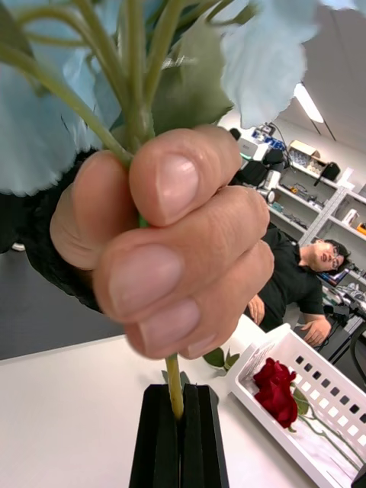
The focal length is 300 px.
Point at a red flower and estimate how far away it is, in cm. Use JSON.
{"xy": [275, 391], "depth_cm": 57.4}
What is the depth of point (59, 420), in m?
0.372
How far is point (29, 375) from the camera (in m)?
0.403
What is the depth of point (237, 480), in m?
0.437
